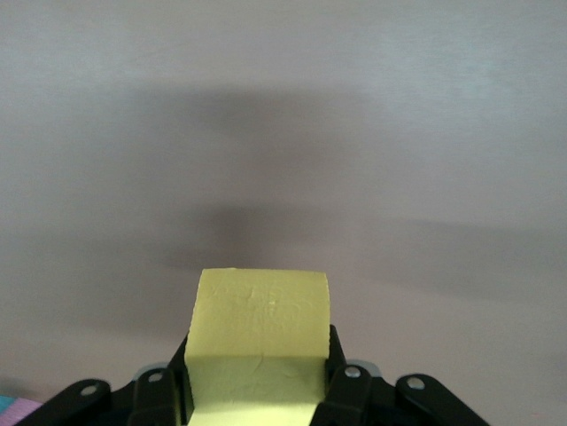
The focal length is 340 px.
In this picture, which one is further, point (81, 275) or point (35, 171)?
point (81, 275)

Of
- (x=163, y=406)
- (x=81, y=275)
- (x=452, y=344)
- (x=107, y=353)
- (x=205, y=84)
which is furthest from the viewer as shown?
(x=107, y=353)

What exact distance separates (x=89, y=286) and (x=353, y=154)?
0.31 metres

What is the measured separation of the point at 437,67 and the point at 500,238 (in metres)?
0.15

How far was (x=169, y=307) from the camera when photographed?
0.37 m

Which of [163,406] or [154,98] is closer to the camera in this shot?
[163,406]

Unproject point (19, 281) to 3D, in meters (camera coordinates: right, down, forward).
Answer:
(-0.301, 0.076, 0.384)

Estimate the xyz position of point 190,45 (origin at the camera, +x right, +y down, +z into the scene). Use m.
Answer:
(-0.077, -0.137, 0.277)

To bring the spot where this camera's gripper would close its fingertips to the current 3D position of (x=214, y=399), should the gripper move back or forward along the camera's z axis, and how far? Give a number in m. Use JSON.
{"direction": "back", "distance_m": 0.038}

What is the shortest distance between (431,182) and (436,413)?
0.23 meters

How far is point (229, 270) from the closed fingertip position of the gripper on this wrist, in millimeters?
42

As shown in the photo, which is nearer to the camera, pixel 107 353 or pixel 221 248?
pixel 221 248

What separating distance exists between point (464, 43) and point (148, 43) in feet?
0.81

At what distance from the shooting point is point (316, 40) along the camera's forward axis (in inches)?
10.37

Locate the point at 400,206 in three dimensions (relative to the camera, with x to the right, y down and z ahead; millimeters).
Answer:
(99, -7, 297)

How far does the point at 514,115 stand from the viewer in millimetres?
261

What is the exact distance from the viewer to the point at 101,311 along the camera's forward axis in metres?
0.38

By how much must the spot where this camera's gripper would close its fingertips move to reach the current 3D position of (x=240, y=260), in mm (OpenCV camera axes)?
(-33, -15, 173)

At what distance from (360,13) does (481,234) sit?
0.21 m

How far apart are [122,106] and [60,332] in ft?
0.93

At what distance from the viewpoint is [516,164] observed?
0.27m

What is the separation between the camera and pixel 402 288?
32.3 centimetres

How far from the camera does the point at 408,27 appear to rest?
0.25 m

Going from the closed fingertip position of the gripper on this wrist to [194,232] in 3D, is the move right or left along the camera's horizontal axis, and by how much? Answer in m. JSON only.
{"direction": "left", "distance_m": 0.078}

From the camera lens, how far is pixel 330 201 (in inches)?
11.99

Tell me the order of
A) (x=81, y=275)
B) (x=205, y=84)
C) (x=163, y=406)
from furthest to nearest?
(x=81, y=275)
(x=205, y=84)
(x=163, y=406)

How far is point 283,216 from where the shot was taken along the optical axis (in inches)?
12.42
